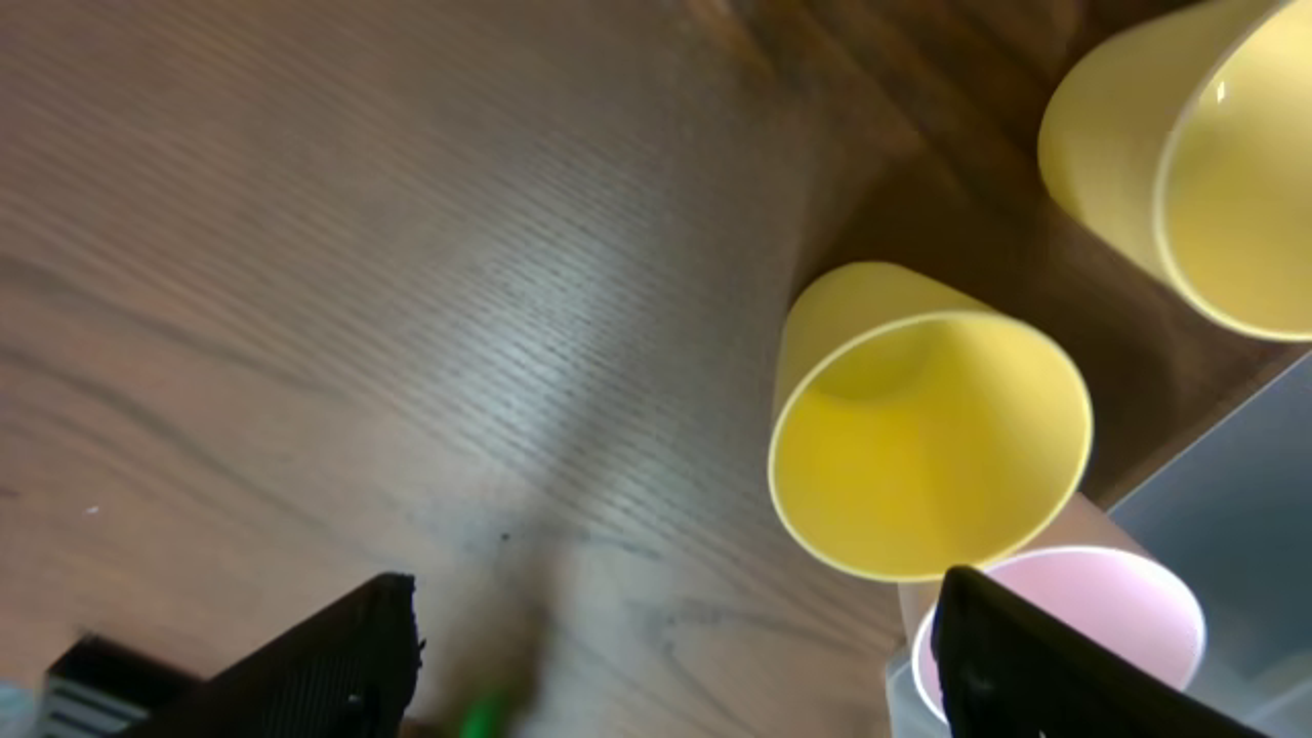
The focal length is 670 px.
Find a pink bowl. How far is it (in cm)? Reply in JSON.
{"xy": [1099, 587], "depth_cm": 18.2}
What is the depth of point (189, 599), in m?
0.32
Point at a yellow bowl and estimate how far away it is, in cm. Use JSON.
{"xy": [931, 439], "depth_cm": 21.2}
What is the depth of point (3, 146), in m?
0.23
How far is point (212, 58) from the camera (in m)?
0.22
